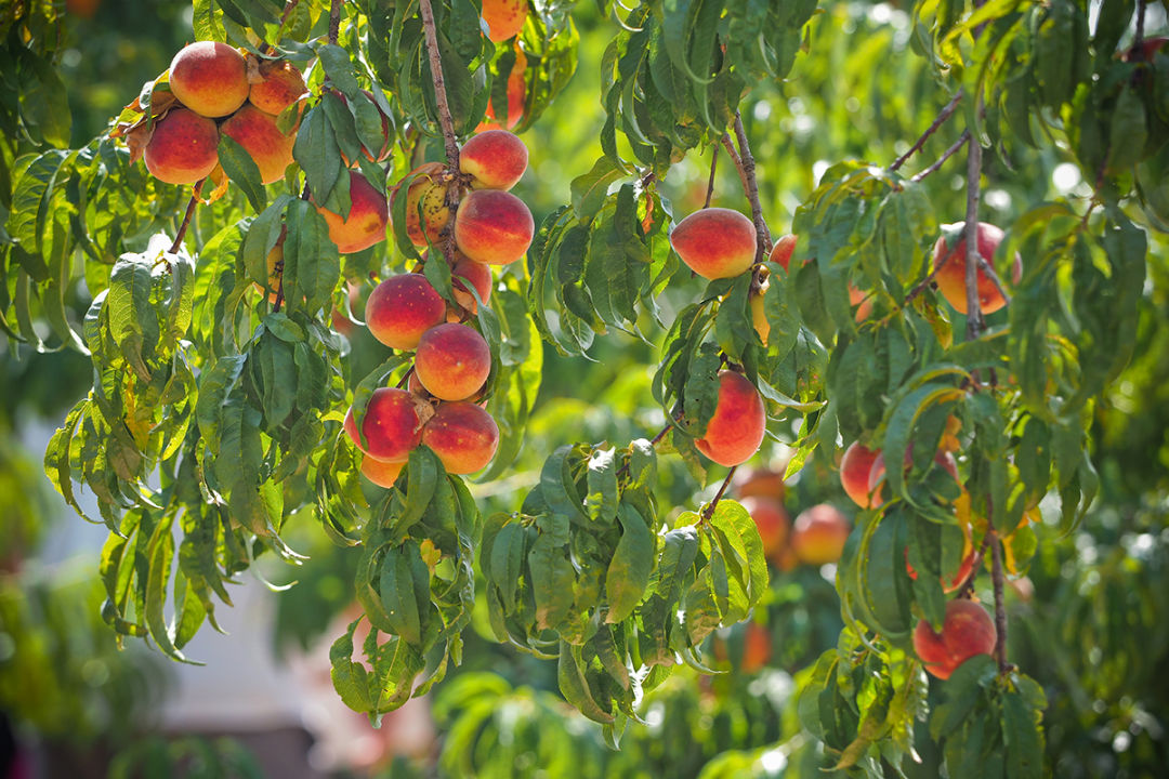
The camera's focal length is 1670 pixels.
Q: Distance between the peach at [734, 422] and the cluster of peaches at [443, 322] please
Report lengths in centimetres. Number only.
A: 22.2
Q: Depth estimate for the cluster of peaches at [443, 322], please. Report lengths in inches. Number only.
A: 47.0
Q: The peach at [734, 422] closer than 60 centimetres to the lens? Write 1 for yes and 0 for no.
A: 0
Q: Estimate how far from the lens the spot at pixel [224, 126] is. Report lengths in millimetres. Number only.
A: 1238
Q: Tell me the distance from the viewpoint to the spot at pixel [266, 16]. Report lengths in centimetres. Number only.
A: 120.0
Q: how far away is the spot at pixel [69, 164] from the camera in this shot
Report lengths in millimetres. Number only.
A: 1323
